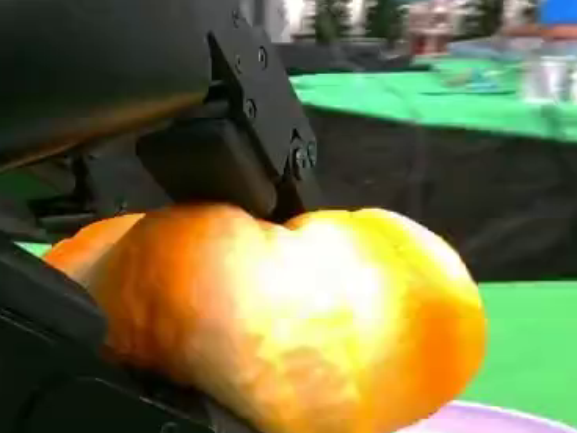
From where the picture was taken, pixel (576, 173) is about 0.875 metres away.
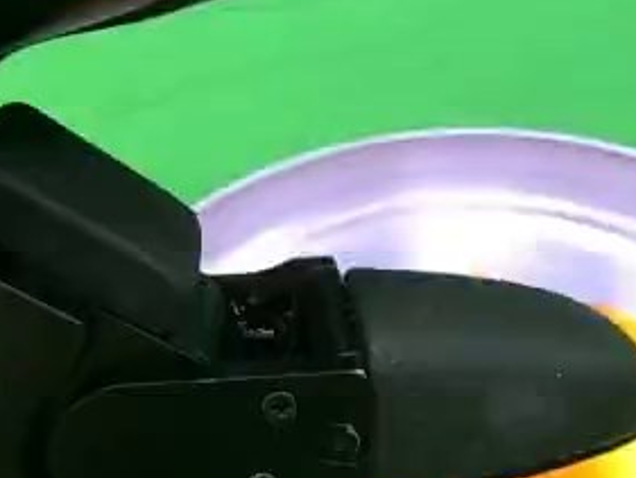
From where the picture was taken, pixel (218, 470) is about 0.092 metres away.
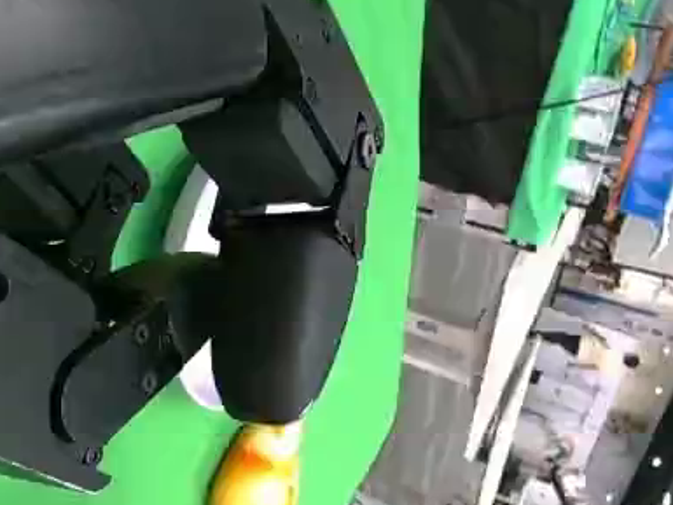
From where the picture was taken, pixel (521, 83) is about 1.052 metres away.
